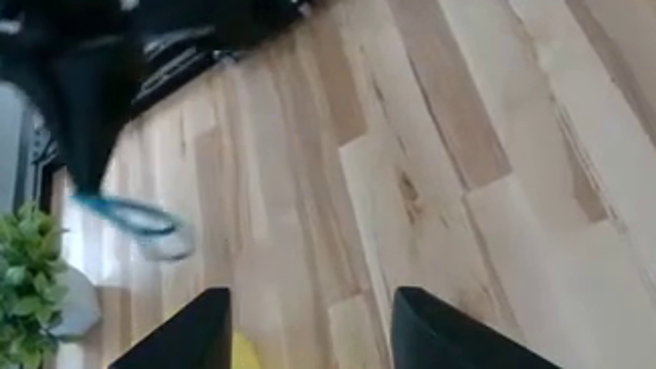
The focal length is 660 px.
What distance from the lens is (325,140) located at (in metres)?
0.622

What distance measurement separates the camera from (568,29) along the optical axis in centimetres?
53.5

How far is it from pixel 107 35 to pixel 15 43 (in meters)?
0.049

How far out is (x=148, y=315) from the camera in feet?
2.121

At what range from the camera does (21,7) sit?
32.0 centimetres

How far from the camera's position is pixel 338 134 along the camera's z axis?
618mm

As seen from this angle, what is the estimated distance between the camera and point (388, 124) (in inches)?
23.20

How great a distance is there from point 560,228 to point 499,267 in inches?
1.91

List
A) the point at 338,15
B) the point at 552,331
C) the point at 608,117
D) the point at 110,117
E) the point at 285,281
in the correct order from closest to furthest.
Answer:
1. the point at 110,117
2. the point at 552,331
3. the point at 608,117
4. the point at 285,281
5. the point at 338,15

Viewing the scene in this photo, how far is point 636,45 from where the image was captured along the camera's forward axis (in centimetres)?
49.8

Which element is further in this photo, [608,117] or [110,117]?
[608,117]

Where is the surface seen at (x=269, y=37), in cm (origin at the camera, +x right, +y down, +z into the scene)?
(-6.7, -16.4, 73.5)

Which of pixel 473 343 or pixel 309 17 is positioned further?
pixel 309 17

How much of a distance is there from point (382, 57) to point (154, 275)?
319mm

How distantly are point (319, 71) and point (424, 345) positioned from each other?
591 mm

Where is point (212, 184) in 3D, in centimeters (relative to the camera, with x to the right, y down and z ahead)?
(-12.2, 0.0, 68.0)

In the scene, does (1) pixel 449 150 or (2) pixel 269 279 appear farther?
(2) pixel 269 279

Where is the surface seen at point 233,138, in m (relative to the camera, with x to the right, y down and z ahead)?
(-0.102, -0.049, 0.694)

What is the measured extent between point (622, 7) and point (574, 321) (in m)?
0.245

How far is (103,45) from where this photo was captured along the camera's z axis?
1.098 feet

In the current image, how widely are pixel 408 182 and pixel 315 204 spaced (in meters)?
0.091

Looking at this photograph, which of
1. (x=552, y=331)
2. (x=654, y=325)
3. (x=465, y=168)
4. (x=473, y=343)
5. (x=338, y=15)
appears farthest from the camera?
(x=338, y=15)

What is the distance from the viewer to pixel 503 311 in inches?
18.22
